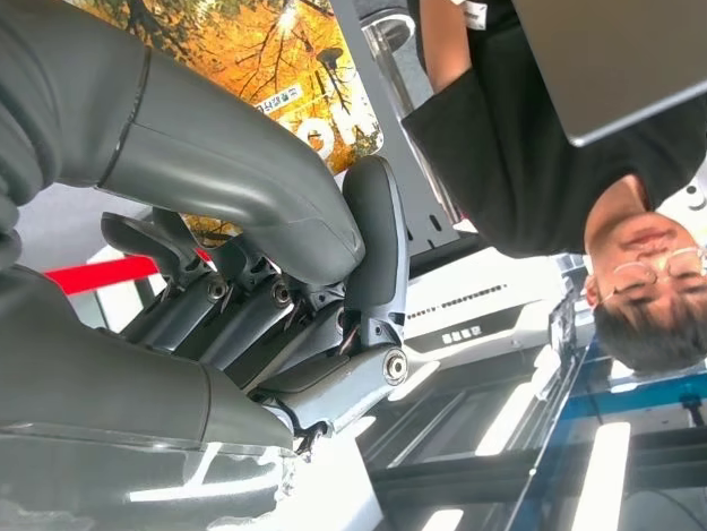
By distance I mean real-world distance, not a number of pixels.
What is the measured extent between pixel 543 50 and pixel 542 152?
0.563 m

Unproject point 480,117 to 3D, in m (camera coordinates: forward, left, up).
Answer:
(0.749, -0.195, 0.228)

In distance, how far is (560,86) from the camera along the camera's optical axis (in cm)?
20.2

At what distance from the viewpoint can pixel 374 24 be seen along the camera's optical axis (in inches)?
73.21

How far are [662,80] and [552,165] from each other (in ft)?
1.900

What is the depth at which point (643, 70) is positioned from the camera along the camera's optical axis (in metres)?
0.184

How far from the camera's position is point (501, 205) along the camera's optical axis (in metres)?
0.772

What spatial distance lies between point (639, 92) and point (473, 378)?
5.317 metres

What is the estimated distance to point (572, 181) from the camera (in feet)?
2.369

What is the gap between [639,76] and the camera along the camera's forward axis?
0.606 ft

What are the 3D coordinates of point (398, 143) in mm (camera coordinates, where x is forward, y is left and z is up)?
(1297, -121, 324)

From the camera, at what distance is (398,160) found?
127.2 centimetres

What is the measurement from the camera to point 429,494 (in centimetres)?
387.7

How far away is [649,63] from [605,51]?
17 millimetres

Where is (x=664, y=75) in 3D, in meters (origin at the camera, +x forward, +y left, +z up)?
(0.180, -0.116, 0.071)

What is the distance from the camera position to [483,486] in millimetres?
3702
